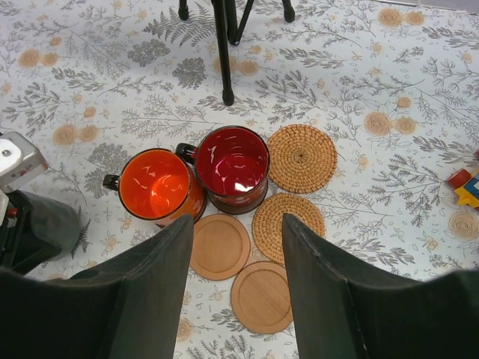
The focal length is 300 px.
<question>Seen from the wrist camera, if the orange cup at (159, 188) were carried over to a box held by the gripper, which way would the orange cup at (159, 188) move, left or right?</question>
<answer>right</answer>
<question>From the camera's view, which side of the gripper, right or left, is opposite the side the orange cup at (159, 188) is on?</question>
<answer>right</answer>
